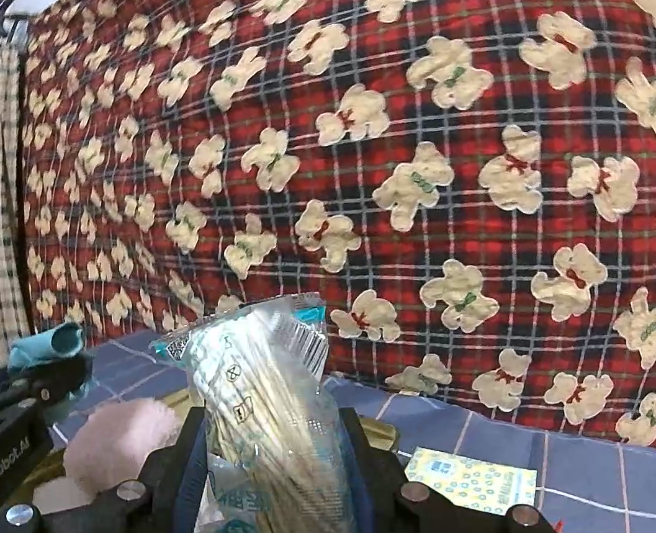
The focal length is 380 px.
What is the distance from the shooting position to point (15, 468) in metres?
0.069

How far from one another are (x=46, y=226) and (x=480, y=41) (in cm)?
92.1

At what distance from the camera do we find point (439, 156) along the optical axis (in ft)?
1.070

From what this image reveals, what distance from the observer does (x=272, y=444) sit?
0.098 meters

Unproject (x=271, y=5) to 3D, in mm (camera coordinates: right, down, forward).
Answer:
(-53, -325, 387)

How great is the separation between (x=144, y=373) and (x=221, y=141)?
0.311 m

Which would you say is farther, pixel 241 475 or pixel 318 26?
pixel 318 26

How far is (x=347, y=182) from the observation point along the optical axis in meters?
0.369

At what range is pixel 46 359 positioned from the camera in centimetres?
13.0

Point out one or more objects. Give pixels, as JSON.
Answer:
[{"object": "blue checked cloth", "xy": [638, 488]}]

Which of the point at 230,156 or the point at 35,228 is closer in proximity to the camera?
the point at 230,156

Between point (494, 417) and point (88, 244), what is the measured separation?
782 millimetres

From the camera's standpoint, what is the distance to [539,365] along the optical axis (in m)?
0.330

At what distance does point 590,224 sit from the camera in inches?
11.02

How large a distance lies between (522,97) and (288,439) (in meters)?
0.325

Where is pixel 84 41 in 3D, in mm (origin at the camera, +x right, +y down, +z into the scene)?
(-467, -493, 568)

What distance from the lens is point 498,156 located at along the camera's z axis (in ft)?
0.995

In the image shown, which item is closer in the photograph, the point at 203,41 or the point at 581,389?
the point at 581,389
